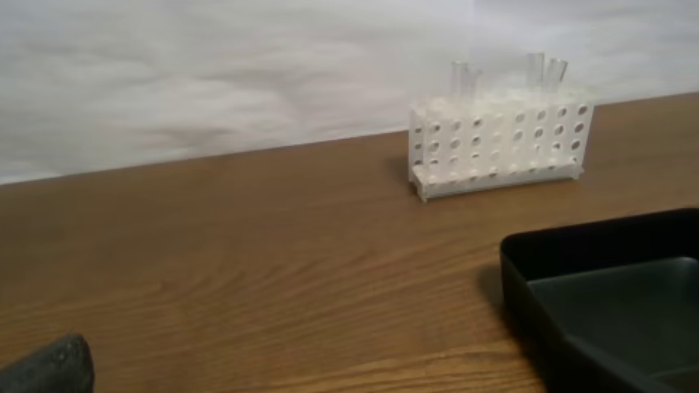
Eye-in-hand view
Give an estimate of the overall length of the white holed block. Measure in cm.
=> ~18.7cm.
Does the white holed block fit in 20cm of space side to side?
=> Yes.
What's the depth of the white holed block in this frame in cm?
=> ~48.2cm.
